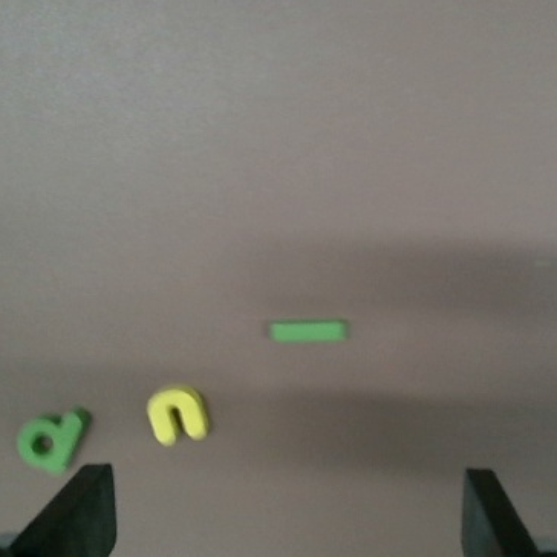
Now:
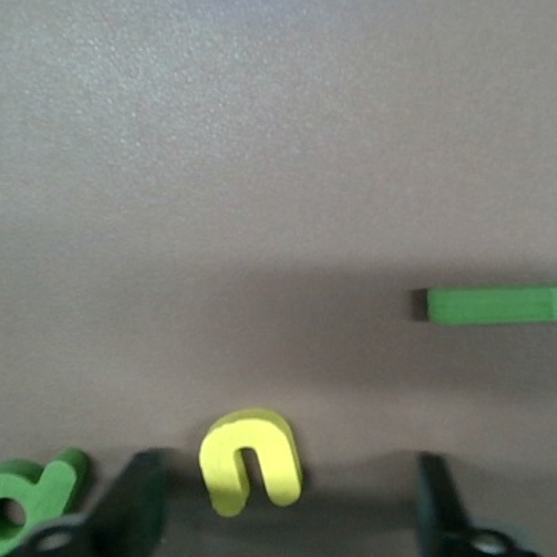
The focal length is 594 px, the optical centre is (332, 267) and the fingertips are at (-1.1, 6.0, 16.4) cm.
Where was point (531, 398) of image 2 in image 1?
[332, 382]
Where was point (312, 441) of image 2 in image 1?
[213, 402]
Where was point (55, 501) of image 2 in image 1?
[70, 435]
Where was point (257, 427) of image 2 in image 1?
[179, 395]
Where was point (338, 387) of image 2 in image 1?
[225, 372]
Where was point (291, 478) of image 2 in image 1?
[200, 426]
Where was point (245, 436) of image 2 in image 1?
[172, 400]
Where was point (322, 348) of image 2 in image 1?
[214, 350]
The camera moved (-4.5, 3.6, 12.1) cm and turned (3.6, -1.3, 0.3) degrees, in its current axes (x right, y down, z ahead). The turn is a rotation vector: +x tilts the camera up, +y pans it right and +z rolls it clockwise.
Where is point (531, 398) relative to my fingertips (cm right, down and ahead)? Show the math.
Same point in image 1: (332, 382)
Lens distortion: small
With the camera's turn undone = (332, 382) rotated by (-3.6, 1.3, -0.3) degrees = (346, 421)
Disparity in x = 346 - 531 = -185 px
Pixels from centre = 346 - 332 = 14 px
Depth = (focal length * move right - pixels from centre * move ahead) / disparity = (594 * (-4.5) - 14 * 12.1) / (-185) = (-2673 - 169.4) / (-185) = -2842.4 / (-185) = 15.4 cm
Right of the camera = (x - centre x) * depth / focal length = (531 - 332) * 15.4 / 594 = 5.2 cm
Down from the camera = (y - centre y) * depth / focal length = (398 - 267) * 15.4 / 594 = 3.4 cm
Offset = (right, down, depth) - fingertips = (5.2, 3.4, 15.4) - (-1.1, 6.0, 16.4) = (6.3, -2.6, -1.0) cm
If I closed now, would that point be between the fingertips? no
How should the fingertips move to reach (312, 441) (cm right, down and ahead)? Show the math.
Same point in image 1: (213, 402)
Lens distortion: small
With the camera's turn undone = (213, 402) rotated by (-3.6, 1.3, -0.3) degrees = (226, 442)
Disparity in x = 226 - 312 = -86 px
Pixels from centre = 226 - 332 = -106 px
Depth = (focal length * move right - pixels from centre * move ahead) / disparity = (594 * (-4.5) - (-106) * 12.1) / (-86) = (-2673 - (-1282.6)) / (-86) = -1390.4 / (-86) = 16.2 cm
Right of the camera = (x - centre x) * depth / focal length = (312 - 332) * 16.2 / 594 = -0.5 cm
Down from the camera = (y - centre y) * depth / focal length = (441 - 267) * 16.2 / 594 = 4.7 cm
Offset = (right, down, depth) - fingertips = (-0.5, 4.7, 16.2) - (-1.1, 6.0, 16.4) = (0.6, -1.3, -0.2) cm
If I closed now, would that point be between the fingertips? maybe
